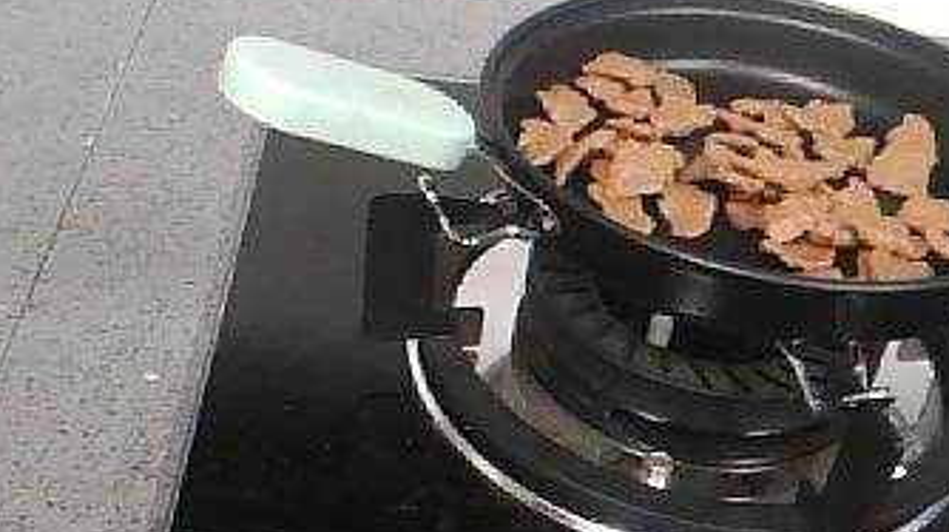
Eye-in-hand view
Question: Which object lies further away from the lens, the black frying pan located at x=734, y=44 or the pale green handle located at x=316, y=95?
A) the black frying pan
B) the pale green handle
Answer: A

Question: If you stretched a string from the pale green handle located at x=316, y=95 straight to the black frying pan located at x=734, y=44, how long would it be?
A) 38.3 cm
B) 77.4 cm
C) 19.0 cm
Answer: C

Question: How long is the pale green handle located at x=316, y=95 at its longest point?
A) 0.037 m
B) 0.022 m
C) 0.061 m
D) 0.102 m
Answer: C

